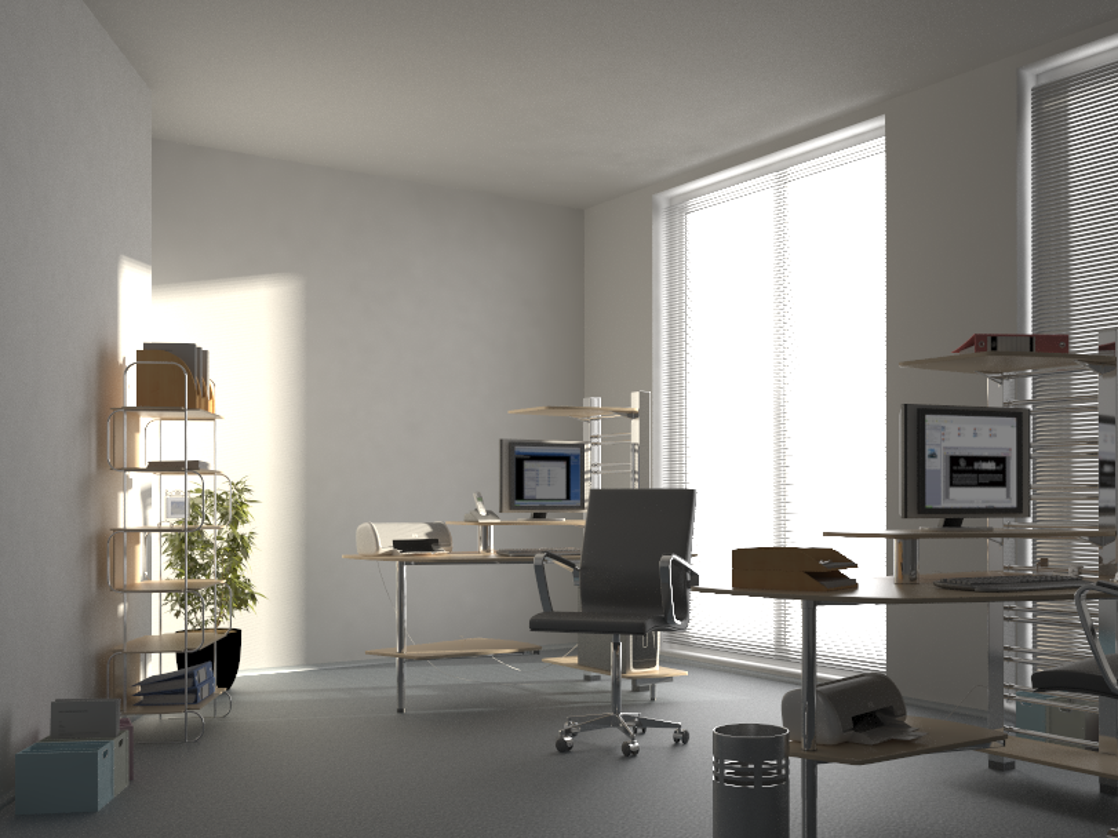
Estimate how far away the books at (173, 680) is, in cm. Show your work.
Edge pixels: (137, 691), (212, 671)
Actual span: about 33.8 cm
Apparent span = sqrt((212 - 137)^2 + (691 - 671)^2) = 78 px
Focal length: about 1220 px
Distance = focal length * actual span / apparent span = 1220 * 33.8 / 78 = 528.7 cm
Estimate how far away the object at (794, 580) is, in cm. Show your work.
Edge pixels: (731, 579), (857, 582)
Actual span: about 37.5 cm
Apparent span = sqrt((857 - 731)^2 + (582 - 579)^2) = 126 px
Distance = focal length * actual span / apparent span = 1220 * 37.5 / 126 = 363.1 cm
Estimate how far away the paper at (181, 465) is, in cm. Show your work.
Edge pixels: (146, 466), (209, 465)
Actual span: about 28.0 cm
Apparent span = sqrt((209 - 146)^2 + (466 - 465)^2) = 63 px
Distance = focal length * actual span / apparent span = 1220 * 28.0 / 63 = 542.2 cm
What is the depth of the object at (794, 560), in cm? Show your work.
Edge pixels: (731, 561), (855, 562)
Actual span: about 37.0 cm
Apparent span = sqrt((855 - 731)^2 + (562 - 561)^2) = 124 px
Distance = focal length * actual span / apparent span = 1220 * 37.0 / 124 = 364.0 cm
